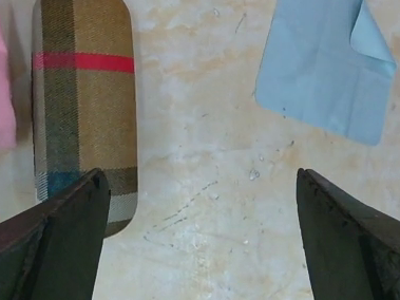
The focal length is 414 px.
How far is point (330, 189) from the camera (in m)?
0.12
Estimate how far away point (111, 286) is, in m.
0.28
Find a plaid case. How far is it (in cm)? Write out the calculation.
Location: (86, 100)
Edges: (31, 110), (135, 107)
Size in pixels = √((135 - 31)² + (110 - 107)²) = 104 px
Actual size ≈ 6.1 cm
Depth = focal length · actual size / size in pixels = 414 · 6.1 / 104 = 24.3 cm
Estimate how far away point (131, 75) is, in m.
0.26
